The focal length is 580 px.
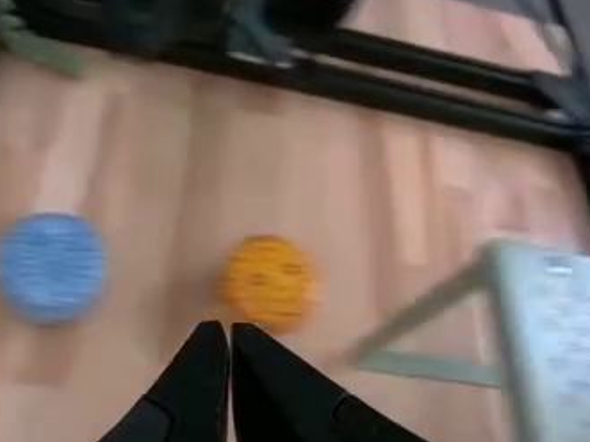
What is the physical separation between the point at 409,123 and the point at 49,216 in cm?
33.2

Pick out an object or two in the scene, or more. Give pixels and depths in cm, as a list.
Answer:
- orange holder (268, 280): 35.3 cm

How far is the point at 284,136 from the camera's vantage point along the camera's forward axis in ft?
1.57

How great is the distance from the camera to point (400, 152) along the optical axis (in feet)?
1.69

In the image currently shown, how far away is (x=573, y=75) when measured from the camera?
62.4 centimetres

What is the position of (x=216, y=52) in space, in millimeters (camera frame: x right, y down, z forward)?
(-65, -136, 474)

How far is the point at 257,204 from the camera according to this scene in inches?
17.07

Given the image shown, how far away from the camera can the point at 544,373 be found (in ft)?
0.81

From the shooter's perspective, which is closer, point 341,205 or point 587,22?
point 341,205

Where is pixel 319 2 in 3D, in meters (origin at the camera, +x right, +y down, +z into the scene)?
(0.010, -0.100, 0.279)

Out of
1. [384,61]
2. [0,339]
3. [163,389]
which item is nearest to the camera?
[163,389]

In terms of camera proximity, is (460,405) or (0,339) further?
(460,405)

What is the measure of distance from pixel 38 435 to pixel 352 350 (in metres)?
0.21

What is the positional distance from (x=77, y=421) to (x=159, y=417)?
0.28 m

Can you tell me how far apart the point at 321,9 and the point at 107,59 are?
0.24 m

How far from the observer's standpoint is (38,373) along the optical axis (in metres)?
0.31

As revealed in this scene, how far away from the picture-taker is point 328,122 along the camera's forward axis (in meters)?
0.51

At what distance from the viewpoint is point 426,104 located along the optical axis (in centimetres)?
53.8
